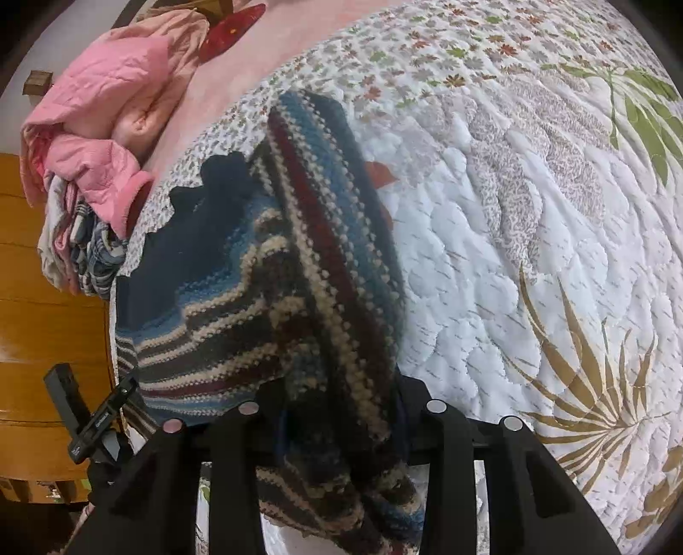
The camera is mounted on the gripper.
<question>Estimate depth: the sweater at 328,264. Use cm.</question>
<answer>~9.4 centimeters.</answer>
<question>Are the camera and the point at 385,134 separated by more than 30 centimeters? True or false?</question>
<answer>False.</answer>
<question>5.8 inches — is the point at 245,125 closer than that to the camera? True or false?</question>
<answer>False.</answer>
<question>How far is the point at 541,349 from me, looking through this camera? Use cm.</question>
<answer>~7.9 centimeters.</answer>
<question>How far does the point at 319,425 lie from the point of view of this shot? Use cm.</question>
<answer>~8.5 centimeters.</answer>
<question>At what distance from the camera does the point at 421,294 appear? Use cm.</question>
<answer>~11.0 centimeters.</answer>
